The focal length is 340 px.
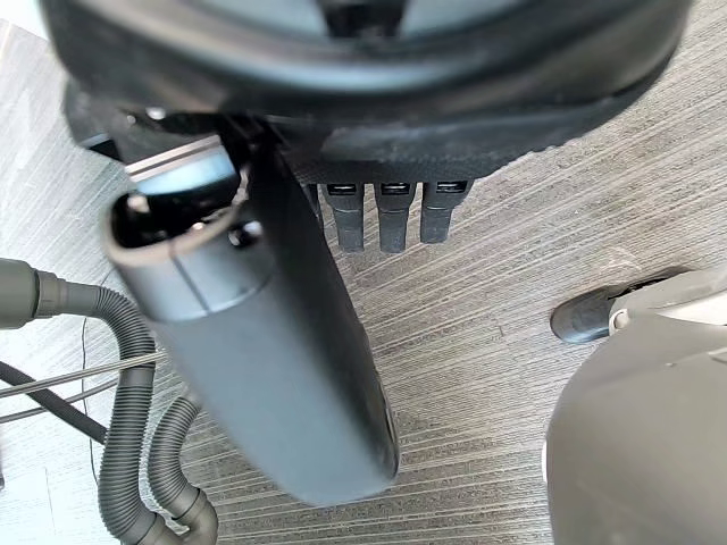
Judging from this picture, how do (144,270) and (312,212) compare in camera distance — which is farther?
(312,212)

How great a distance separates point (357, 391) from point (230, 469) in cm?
103.4

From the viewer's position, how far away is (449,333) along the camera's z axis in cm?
65.1

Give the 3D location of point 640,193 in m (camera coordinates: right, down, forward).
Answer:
(0.417, -0.129, 0.516)

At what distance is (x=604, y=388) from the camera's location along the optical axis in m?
0.11

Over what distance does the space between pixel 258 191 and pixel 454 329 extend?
63.4cm

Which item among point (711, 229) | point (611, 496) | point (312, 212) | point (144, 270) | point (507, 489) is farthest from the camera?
point (507, 489)

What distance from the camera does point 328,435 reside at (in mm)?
67

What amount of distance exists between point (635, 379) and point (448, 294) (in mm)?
547

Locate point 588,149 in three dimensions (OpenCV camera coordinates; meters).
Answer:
(0.360, -0.209, 0.550)

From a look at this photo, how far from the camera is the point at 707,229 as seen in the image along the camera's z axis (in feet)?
1.56

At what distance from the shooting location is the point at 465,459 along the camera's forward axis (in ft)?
2.06

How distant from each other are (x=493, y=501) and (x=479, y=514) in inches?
1.51

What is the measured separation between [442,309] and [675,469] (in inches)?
22.91

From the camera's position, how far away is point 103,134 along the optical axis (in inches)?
1.93

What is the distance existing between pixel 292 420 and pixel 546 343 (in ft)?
1.98

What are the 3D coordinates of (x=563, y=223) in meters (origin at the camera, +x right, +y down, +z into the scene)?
(0.326, -0.091, 0.562)

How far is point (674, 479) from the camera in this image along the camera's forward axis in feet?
0.26

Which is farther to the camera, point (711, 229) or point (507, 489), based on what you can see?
point (507, 489)

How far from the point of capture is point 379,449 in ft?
0.25

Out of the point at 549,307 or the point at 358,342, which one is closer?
the point at 358,342

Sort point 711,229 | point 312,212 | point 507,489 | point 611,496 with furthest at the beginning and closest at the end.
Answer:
point 507,489
point 711,229
point 611,496
point 312,212

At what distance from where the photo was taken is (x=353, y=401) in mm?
67
